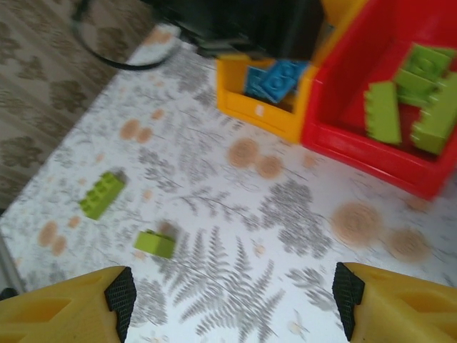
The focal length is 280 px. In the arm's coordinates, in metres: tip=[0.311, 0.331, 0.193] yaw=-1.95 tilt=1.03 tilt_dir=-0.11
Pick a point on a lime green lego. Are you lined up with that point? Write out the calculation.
Lime green lego: pixel (105, 191)
Spot straight below the gripper: (319, 309)
Gap right in the picture ≈ -0.256 m
Gap up in the picture ≈ 0.156 m
Picture right, in the arm's axes = (cos(yaw), sin(yaw)) = (cos(-1.95), sin(-1.95)) = (-0.370, -0.929)
Picture up, in the arm's axes = (-sin(yaw), cos(yaw)) = (0.929, -0.370)
Move = gap right × picture right + gap up × picture up = -0.256 × (-0.370, -0.929) + 0.156 × (0.929, -0.370) = (0.240, 0.180) m
New position = tip + move = (0.311, 0.331) + (0.240, 0.180) = (0.551, 0.511) m
Distance to move = √(0.240² + 0.180²) = 0.300 m
Lined up (within 0.02 m)? 0.300 ≥ 0.02, so no
